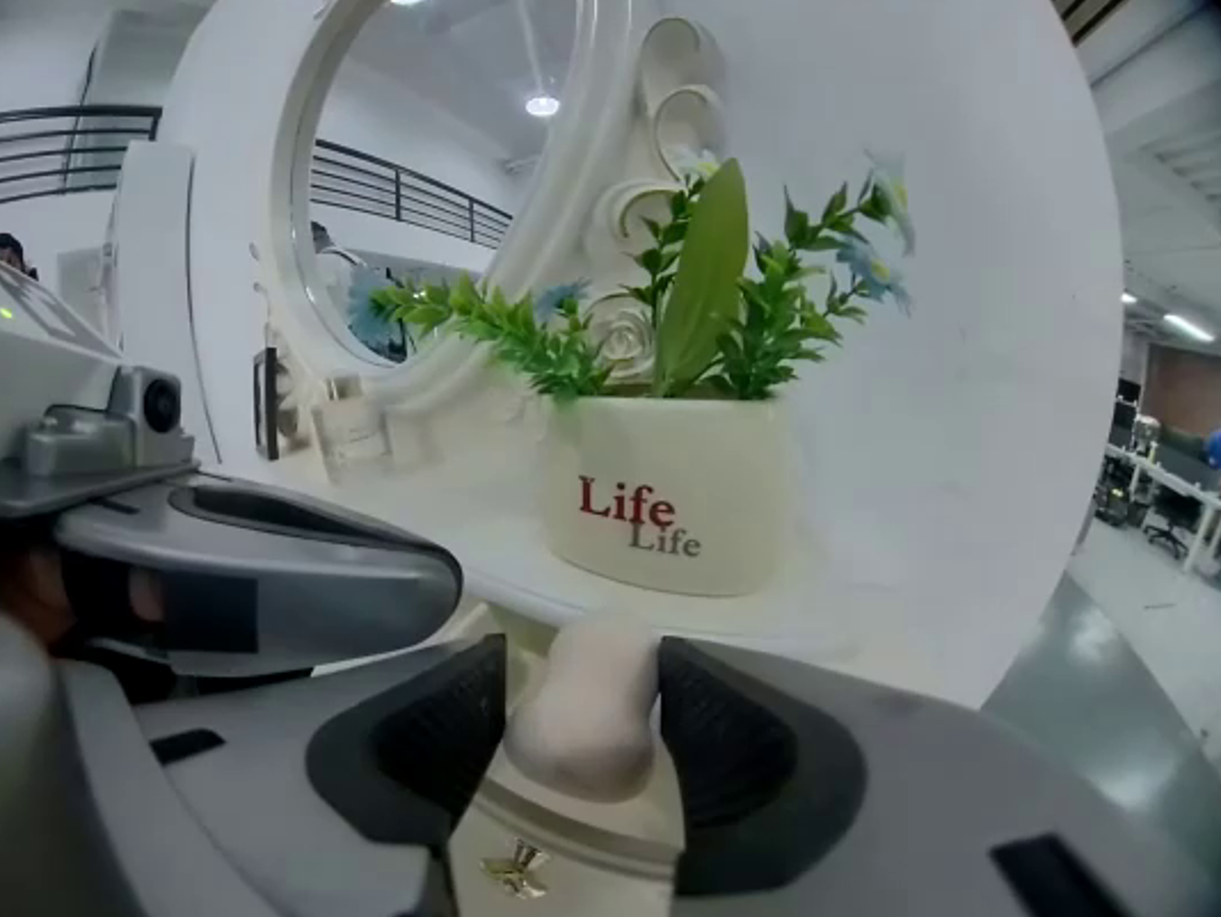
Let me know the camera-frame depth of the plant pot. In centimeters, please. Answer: 12.2 centimeters
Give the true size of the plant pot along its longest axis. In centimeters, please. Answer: 10.2 centimeters
